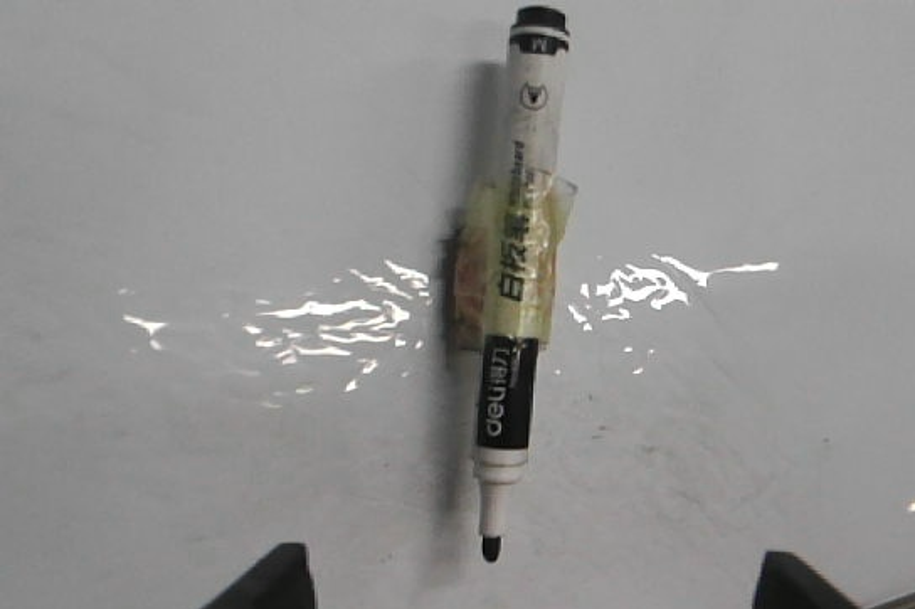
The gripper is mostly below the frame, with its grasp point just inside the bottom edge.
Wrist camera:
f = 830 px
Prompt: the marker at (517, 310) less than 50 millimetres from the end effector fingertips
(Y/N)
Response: N

